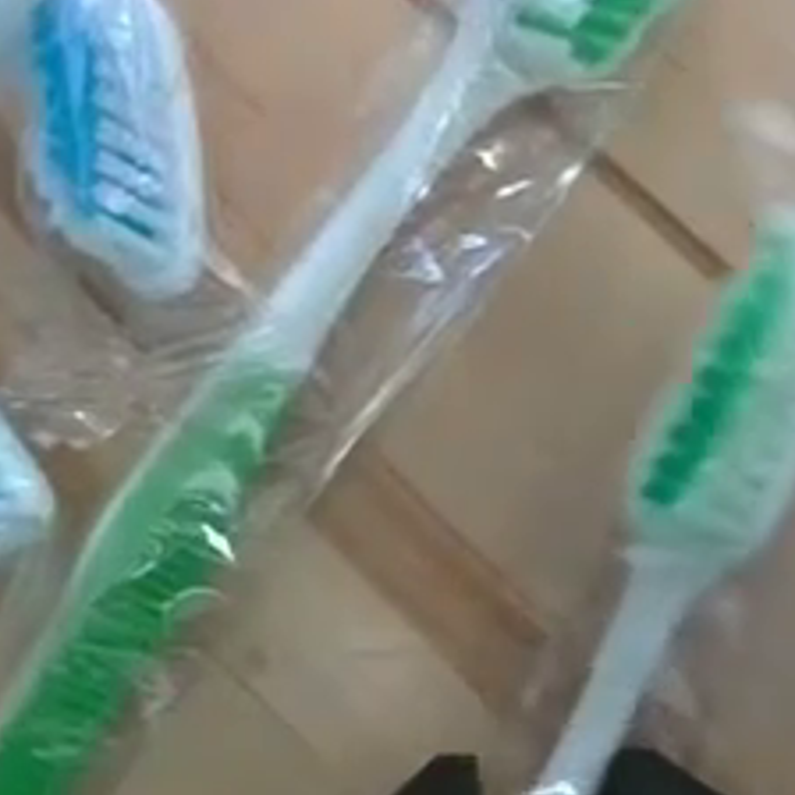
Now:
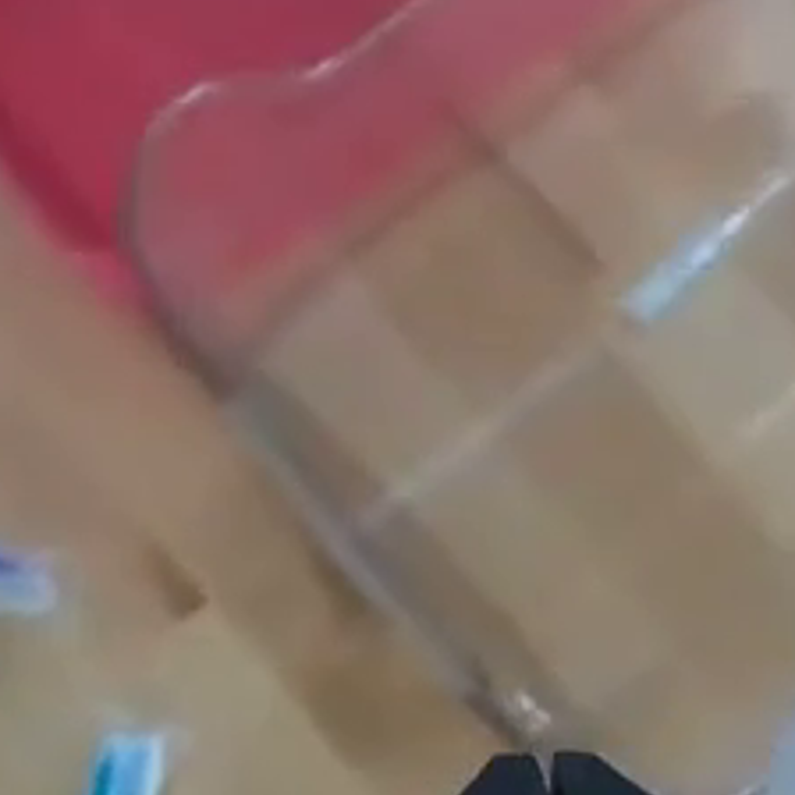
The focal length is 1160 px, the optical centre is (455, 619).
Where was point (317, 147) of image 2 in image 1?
out of view
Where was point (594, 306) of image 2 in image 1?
out of view
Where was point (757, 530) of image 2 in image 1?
out of view
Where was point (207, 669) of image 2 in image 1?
out of view
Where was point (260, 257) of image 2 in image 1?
out of view
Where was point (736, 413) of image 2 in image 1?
out of view
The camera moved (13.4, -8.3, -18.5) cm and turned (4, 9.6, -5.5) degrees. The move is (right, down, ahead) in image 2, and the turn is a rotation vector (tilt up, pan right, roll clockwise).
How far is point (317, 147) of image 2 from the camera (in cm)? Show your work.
In image 1: out of view, so can't triangulate
Estimated depth ≈ 32.3 cm
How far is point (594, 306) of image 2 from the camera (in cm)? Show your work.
In image 1: out of view, so can't triangulate
Estimated depth ≈ 32.7 cm
